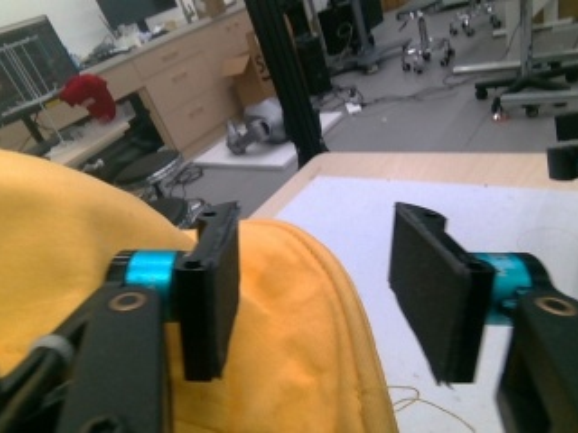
Report the depth value at pixel (x=71, y=36).
Answer:
The range from the camera to pixel (x=71, y=36) is 274.6cm.
Would pixel (x=288, y=386) be farther from the viewpoint than pixel (x=412, y=166)? Yes or no?
Answer:
no
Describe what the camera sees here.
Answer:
A black two-jaw gripper is over a white-topped table next to yellow-orange fabric, with a cluttered lab of drawers, stools and wheeled stands behind.
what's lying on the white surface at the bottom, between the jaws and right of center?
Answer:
a thin yellowish thread
What depth does the camera see the point located at (x=31, y=262) at?
Answer:
The camera sees the point located at (x=31, y=262) at a depth of 8.6cm.
Estimate the distance that separates the point located at (x=31, y=262) and pixel (x=311, y=110).
Answer:
The 3D distance between the point located at (x=31, y=262) and pixel (x=311, y=110) comes to 142.0cm.
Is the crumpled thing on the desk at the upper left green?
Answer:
No, it's red.
